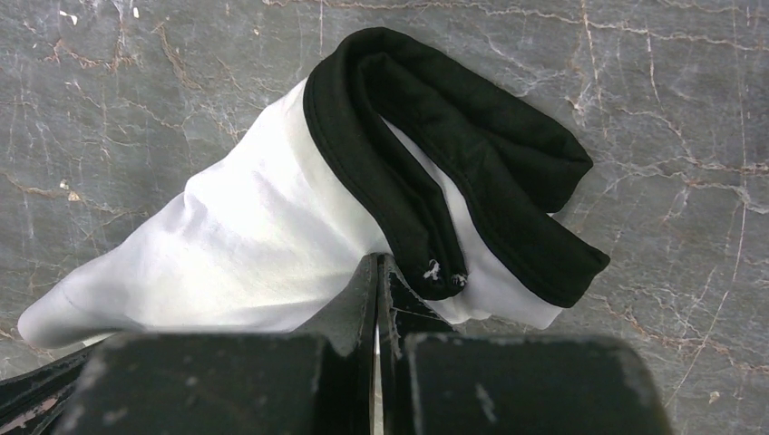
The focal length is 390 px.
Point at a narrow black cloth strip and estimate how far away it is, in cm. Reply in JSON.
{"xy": [513, 159], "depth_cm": 13.1}
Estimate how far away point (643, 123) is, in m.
0.126
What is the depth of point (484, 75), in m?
0.134
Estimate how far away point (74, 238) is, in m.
0.190
